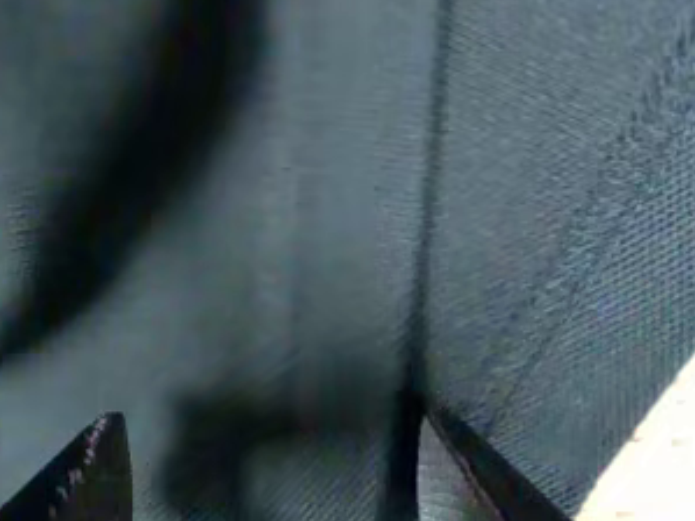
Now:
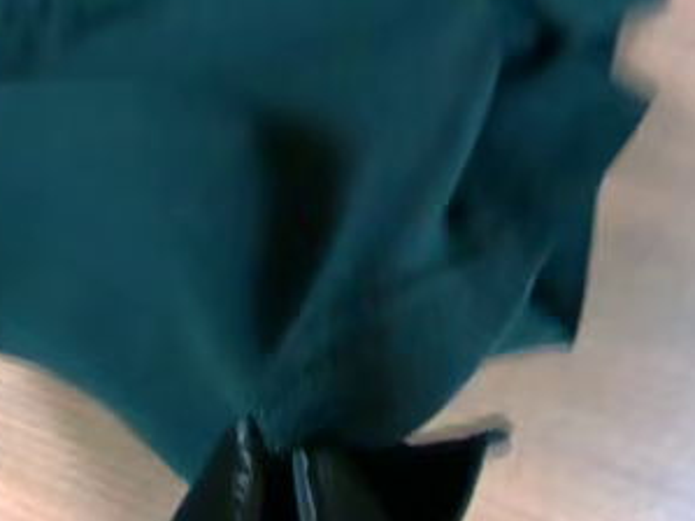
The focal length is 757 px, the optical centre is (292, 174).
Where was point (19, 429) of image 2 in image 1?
out of view
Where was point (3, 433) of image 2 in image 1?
out of view
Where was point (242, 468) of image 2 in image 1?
on the gripper
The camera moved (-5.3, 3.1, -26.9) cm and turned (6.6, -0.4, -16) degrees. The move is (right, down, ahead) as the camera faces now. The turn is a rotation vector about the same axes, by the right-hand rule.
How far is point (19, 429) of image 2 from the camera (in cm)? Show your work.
In image 1: out of view, so can't triangulate
Estimated depth ≈ 46.8 cm
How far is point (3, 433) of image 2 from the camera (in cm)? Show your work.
In image 1: out of view, so can't triangulate
Estimated depth ≈ 47.3 cm
